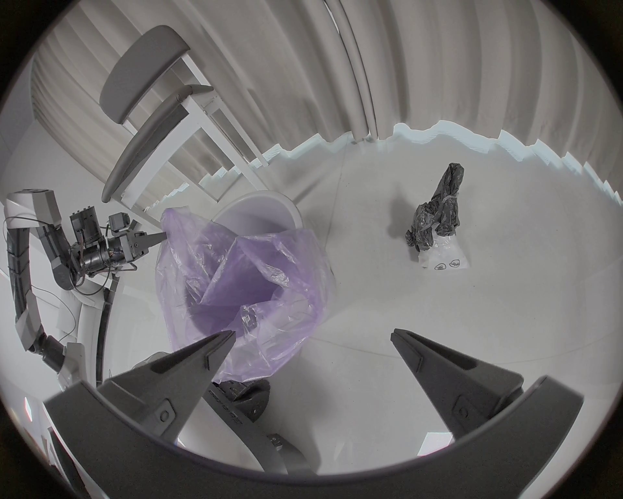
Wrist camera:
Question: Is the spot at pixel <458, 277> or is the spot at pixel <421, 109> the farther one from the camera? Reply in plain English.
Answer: Probably the spot at pixel <421, 109>.

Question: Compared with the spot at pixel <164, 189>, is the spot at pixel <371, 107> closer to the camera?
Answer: yes

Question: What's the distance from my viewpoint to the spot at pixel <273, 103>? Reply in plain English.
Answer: 0.509 m.

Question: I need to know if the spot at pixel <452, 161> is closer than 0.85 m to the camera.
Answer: yes

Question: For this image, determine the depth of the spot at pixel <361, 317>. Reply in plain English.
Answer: About 0.337 m.

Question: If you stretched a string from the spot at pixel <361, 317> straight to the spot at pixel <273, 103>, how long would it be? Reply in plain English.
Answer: Looks like 0.763 m.

